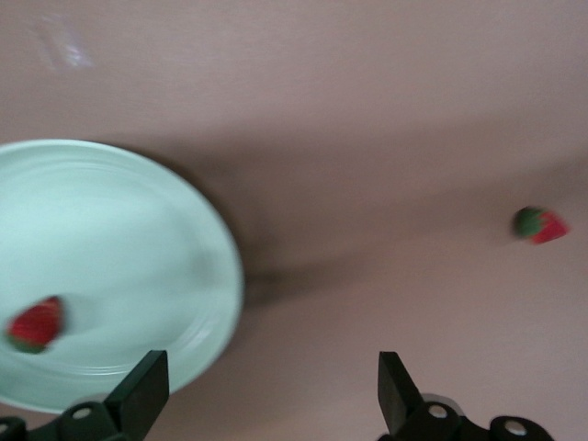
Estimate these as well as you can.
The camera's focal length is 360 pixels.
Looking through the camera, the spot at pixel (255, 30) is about 0.229 m away.
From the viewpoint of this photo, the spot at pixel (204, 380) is 0.302 m away.
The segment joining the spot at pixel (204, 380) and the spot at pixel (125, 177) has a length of 0.181 m.
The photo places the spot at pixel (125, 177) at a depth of 0.233 m.
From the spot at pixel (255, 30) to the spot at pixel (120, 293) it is 0.206 m.
